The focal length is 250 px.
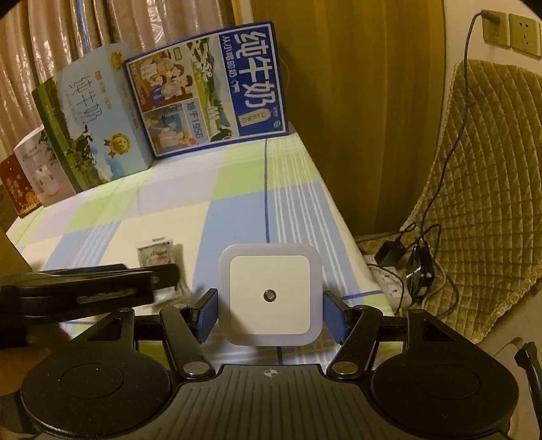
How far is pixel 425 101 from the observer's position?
1.733 feet

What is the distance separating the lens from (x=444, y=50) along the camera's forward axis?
0.418 metres

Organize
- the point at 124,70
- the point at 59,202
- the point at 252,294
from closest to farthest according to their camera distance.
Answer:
the point at 252,294
the point at 124,70
the point at 59,202

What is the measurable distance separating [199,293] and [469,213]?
589mm

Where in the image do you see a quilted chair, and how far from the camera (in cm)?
[480,189], 41.0 cm

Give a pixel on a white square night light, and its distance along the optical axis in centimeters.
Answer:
[270, 294], 13.6 centimeters

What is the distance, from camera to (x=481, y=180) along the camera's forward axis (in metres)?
0.401

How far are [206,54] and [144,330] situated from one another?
442 millimetres

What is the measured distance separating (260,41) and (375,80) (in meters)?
0.310

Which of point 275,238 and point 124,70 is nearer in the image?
point 275,238

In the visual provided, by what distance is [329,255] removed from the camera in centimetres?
23.8

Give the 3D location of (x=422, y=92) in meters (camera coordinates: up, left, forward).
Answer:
(0.381, -0.410, 0.512)

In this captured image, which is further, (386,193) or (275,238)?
(386,193)

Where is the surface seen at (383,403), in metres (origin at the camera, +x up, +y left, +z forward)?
(-0.037, -0.025, 0.042)

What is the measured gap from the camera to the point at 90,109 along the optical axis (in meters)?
0.343

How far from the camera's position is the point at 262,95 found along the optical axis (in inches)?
16.02

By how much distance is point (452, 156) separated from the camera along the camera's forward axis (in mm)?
480

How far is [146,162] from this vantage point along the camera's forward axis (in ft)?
1.480

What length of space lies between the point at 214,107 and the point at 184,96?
6.1 centimetres
